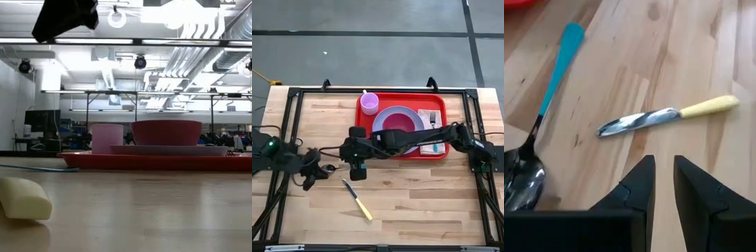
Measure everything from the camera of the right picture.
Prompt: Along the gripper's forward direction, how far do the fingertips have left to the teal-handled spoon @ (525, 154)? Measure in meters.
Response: 0.055

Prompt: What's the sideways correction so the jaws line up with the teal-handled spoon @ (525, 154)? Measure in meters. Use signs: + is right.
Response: -0.101

